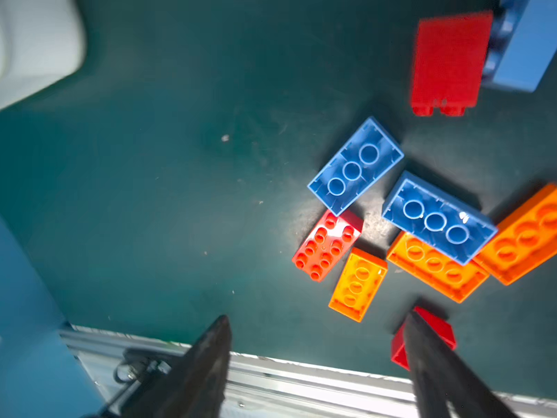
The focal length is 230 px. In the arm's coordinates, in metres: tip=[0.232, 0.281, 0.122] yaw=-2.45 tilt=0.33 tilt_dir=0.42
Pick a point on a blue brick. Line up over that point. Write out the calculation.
Blue brick: at (370, 153)
Where the gripper would land: (349, 225)
Offset right in the picture ≈ 0.009 m
Offset up in the picture ≈ 0.052 m
Picture right, in the arm's axes = (cos(yaw), sin(yaw)) = (cos(-2.45), sin(-2.45)) = (-0.770, -0.638)
Picture up, in the arm's axes = (-sin(yaw), cos(yaw)) = (0.638, -0.770)
Move = offset right × picture right + offset up × picture up = 0.009 × (-0.770, -0.638) + 0.052 × (0.638, -0.770) = (0.026, -0.046) m
Goal = tip + move = (0.232, 0.281) + (0.026, -0.046) = (0.258, 0.235) m
Length of the move = √(0.026² + (-0.046)²) = 0.053 m
Already lined up (within 0.02 m)? 0.053 ≥ 0.02, so no
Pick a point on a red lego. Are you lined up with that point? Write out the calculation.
Red lego: at (328, 242)
Where the gripper would land: (349, 225)
Offset right in the picture ≈ -0.016 m
Offset up in the picture ≈ -0.016 m
Picture right, in the arm's axes = (cos(yaw), sin(yaw)) = (cos(-2.45), sin(-2.45)) = (-0.770, -0.638)
Picture up, in the arm's axes = (-sin(yaw), cos(yaw)) = (0.638, -0.770)
Move = offset right × picture right + offset up × picture up = -0.016 × (-0.770, -0.638) + (-0.016) × (0.638, -0.770) = (0.002, 0.023) m
Goal = tip + move = (0.232, 0.281) + (0.002, 0.023) = (0.234, 0.304) m
Length of the move = √(0.002² + 0.023²) = 0.023 m
Lined up (within 0.02 m)? 0.023 ≥ 0.02, so no
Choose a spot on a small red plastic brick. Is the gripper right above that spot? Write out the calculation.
Small red plastic brick: at (451, 42)
Where the gripper would land: (349, 225)
Offset right in the picture ≈ 0.045 m
Offset up in the picture ≈ 0.108 m
Picture right, in the arm's axes = (cos(yaw), sin(yaw)) = (cos(-2.45), sin(-2.45)) = (-0.770, -0.638)
Picture up, in the arm's axes = (-sin(yaw), cos(yaw)) = (0.638, -0.770)
Move = offset right × picture right + offset up × picture up = 0.045 × (-0.770, -0.638) + 0.108 × (0.638, -0.770) = (0.034, -0.112) m
Goal = tip + move = (0.232, 0.281) + (0.034, -0.112) = (0.266, 0.169) m
Length of the move = √(0.034² + (-0.112)²) = 0.117 m
Lined up (within 0.02 m)? 0.117 ≥ 0.02, so no
